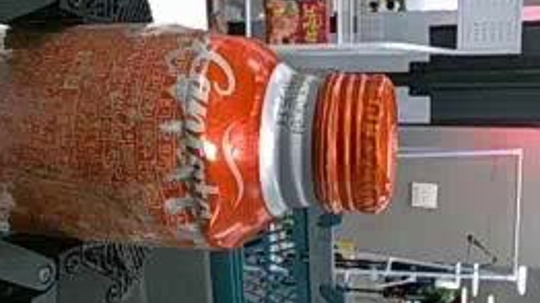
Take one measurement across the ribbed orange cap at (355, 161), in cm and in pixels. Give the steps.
Physical span ≈ 3.9 cm
Opposite edges: (355, 75), (355, 211)
Apparent span = 211 - 75 = 136 px
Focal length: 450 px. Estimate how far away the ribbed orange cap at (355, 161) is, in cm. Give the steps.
Distance from the camera = focal length × physical span / apparent span = 450 × 3.9 / 136 = 12.9 cm
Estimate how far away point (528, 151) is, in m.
2.125
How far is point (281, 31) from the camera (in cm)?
145.0
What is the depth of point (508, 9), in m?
1.389
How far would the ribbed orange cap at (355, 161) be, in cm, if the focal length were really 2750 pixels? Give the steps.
Distance from the camera = focal length × physical span / apparent span = 2750 × 3.9 / 136 = 78.9 cm
